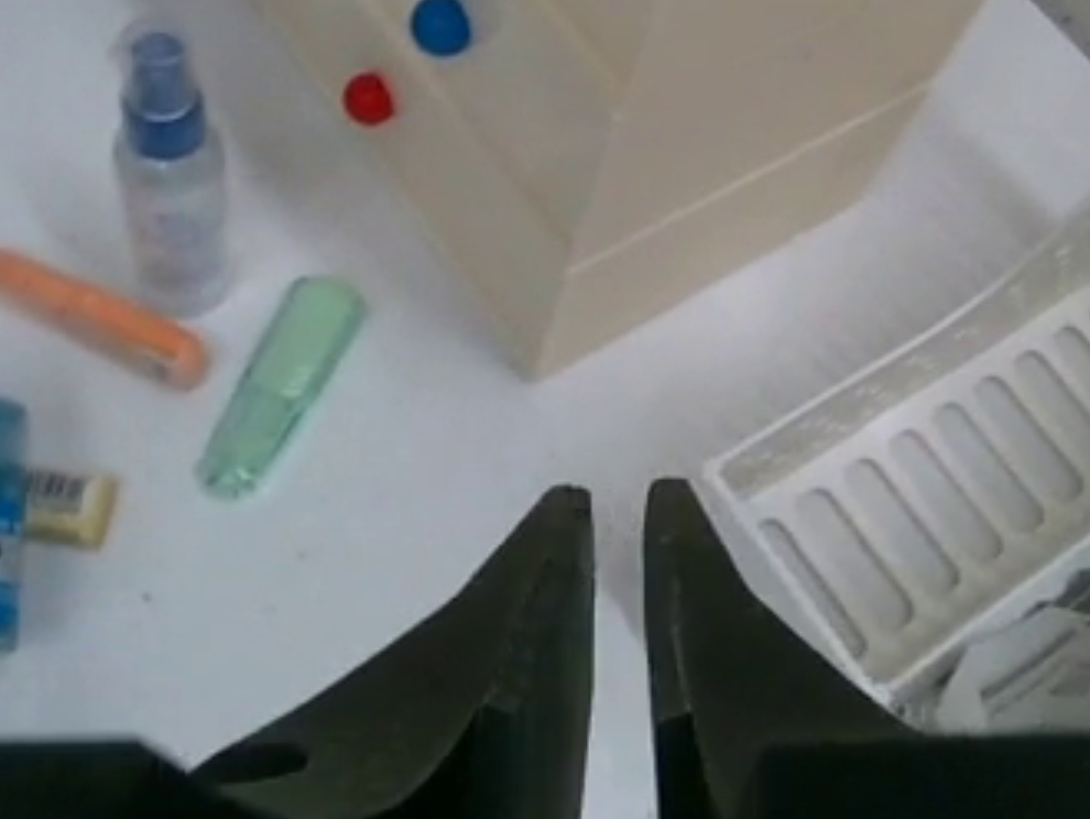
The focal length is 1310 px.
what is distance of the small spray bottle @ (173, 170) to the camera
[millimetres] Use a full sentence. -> From where the picture was taken, the small spray bottle @ (173, 170) is about 385 millimetres away.
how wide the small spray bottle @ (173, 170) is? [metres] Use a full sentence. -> From the image, the width of the small spray bottle @ (173, 170) is estimated at 0.030 metres.
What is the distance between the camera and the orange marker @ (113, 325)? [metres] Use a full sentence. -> The z-distance from the camera to the orange marker @ (113, 325) is 0.428 metres.
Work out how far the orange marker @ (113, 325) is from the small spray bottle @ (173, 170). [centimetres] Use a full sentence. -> A straight line from the orange marker @ (113, 325) to the small spray bottle @ (173, 170) would be 7.2 centimetres long.
